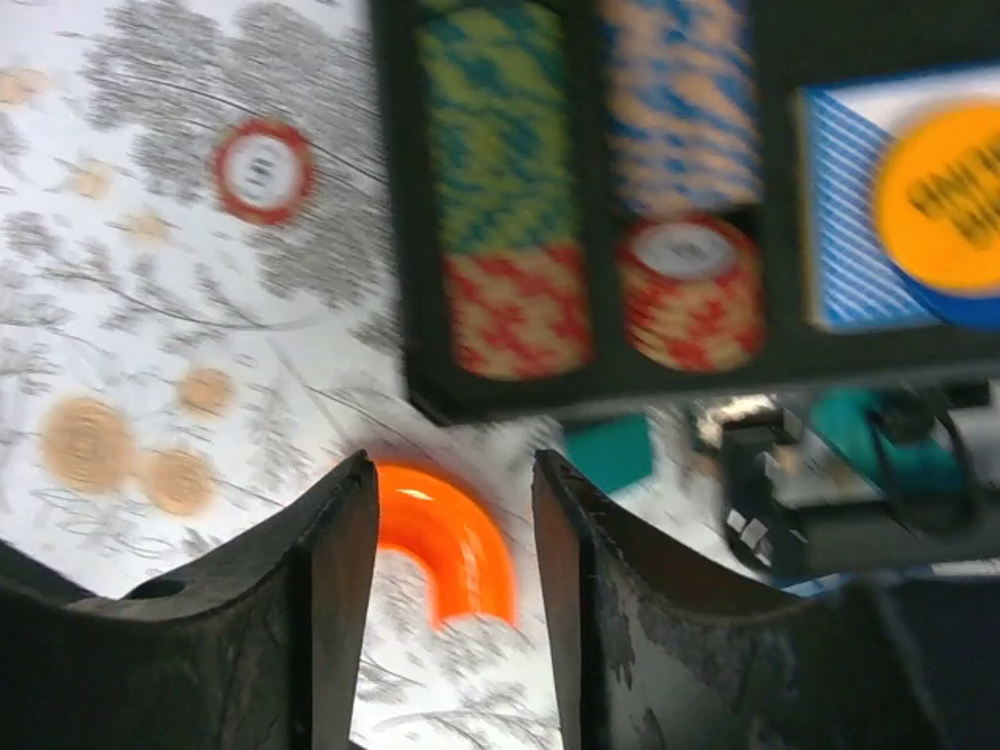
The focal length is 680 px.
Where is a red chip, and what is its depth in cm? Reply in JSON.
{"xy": [264, 155], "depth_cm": 25.5}
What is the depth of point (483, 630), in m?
0.269
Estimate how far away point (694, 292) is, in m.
0.192
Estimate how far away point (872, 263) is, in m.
0.185
